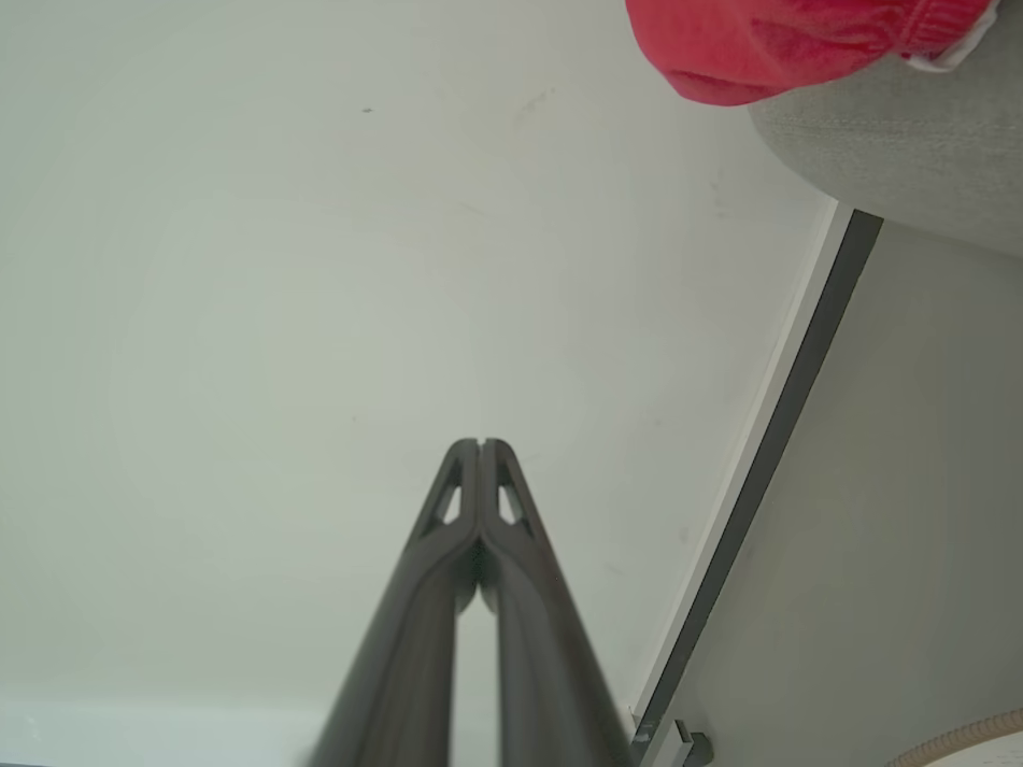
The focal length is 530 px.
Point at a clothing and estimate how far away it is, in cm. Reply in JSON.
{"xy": [791, 36], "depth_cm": 16.3}
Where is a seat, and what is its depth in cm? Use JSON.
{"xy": [983, 175], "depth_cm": 19.0}
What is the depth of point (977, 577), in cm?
47.1
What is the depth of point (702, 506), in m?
0.801
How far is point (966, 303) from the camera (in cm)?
49.7
